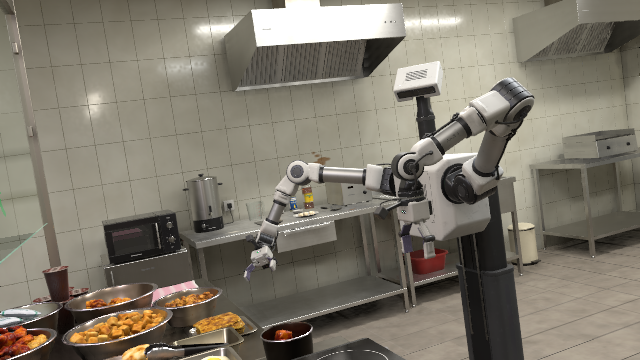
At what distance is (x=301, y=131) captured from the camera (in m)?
4.812

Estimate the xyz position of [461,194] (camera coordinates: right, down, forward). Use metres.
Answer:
(0.431, 0.044, 1.708)

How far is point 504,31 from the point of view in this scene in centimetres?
565.3

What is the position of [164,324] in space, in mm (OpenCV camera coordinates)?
(-469, 436, 1691)

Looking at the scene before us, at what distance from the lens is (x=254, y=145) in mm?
4651

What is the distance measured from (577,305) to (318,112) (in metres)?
2.542

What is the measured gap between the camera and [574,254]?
5.481 metres

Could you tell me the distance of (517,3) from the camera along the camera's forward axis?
571.4cm

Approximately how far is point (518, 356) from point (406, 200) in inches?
38.70

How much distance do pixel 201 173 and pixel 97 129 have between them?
0.839 metres

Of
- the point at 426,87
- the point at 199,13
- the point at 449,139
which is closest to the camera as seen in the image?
the point at 449,139

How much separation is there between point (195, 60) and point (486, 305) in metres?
3.248

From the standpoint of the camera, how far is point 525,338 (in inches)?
143.30

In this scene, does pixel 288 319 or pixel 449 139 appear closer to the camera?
pixel 449 139

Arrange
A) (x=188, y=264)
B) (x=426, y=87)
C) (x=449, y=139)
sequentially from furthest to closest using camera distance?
(x=188, y=264), (x=426, y=87), (x=449, y=139)

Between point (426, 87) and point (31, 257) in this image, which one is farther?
point (31, 257)

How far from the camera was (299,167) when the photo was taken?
2225 millimetres

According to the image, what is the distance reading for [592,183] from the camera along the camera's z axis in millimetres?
6151

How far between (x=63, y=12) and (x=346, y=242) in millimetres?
2901

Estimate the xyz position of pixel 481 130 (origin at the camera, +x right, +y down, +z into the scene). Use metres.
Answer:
(0.389, -0.119, 1.350)

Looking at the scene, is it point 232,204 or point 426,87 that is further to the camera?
point 232,204

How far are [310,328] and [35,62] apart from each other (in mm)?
3456

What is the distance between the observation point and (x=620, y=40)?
594.1 centimetres
